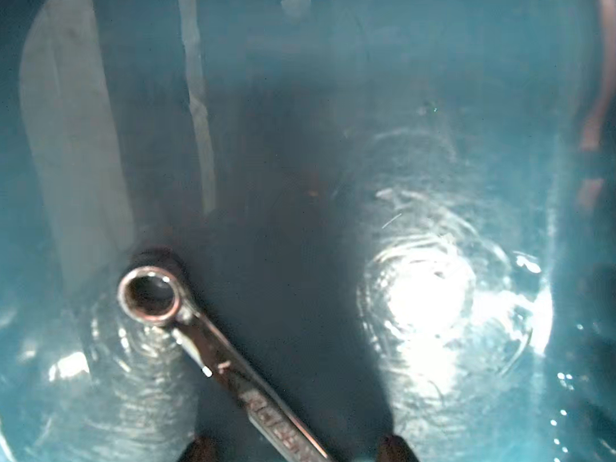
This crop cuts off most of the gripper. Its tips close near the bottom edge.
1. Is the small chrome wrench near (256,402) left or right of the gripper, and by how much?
left 10 millimeters
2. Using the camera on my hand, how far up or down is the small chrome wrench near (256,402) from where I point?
up 16 millimeters
